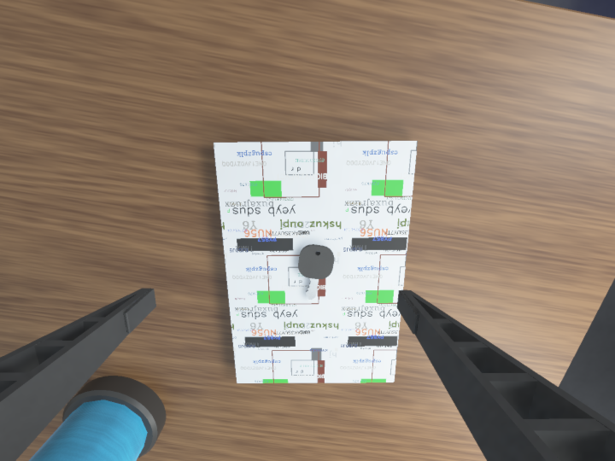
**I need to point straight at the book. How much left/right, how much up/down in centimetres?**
Right by 3.5 centimetres / up by 1.3 centimetres

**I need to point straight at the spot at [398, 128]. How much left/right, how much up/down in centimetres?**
Right by 8.2 centimetres / up by 7.7 centimetres

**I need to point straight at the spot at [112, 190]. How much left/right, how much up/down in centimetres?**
Left by 14.1 centimetres / up by 3.0 centimetres

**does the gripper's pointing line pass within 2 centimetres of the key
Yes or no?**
No

